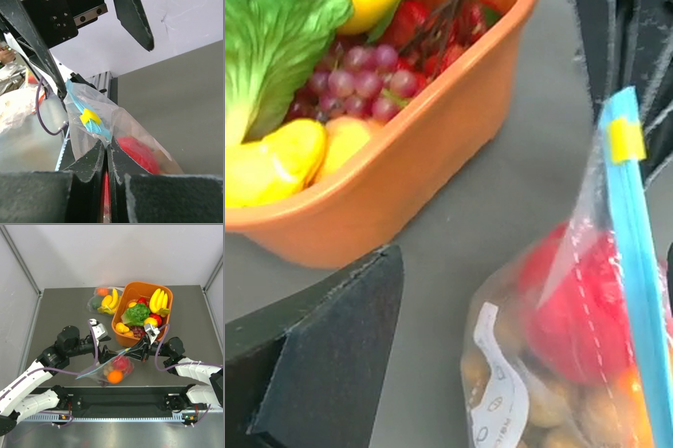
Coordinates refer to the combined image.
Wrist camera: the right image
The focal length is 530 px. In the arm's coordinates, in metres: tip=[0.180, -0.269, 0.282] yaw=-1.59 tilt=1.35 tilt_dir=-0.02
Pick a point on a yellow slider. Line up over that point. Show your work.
Yellow slider: pixel (626, 138)
Spot straight below the gripper: (529, 381)
Offset right in the picture ≈ 0.032 m
Offset up in the picture ≈ 0.048 m
Picture right, in the arm's axes = (cos(yaw), sin(yaw)) = (cos(-1.59), sin(-1.59)) = (-0.019, -1.000)
Picture up, in the arm's axes = (-sin(yaw), cos(yaw)) = (1.000, -0.019)
Move = offset right × picture right + offset up × picture up = 0.032 × (-0.019, -1.000) + 0.048 × (1.000, -0.019) = (0.047, -0.033) m
Goal = tip + move = (0.180, -0.269) + (0.047, -0.033) = (0.227, -0.302) m
Length of the move = √(0.047² + (-0.033)²) = 0.057 m
Lined up before the move (within 0.02 m)? 0.057 ≥ 0.02, so no
